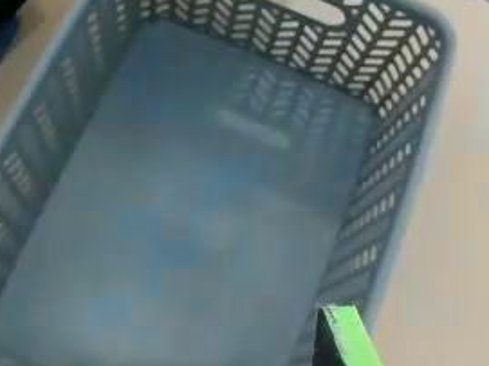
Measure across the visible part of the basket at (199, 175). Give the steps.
Actual size ≈ 21.9 cm
Edge pixels: (11, 115), (388, 266)
Apparent size = √((388 − 11)² + (266 − 115)²) = 406 px
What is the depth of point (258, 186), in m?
0.468
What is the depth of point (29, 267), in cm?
44.4
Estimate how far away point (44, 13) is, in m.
0.518
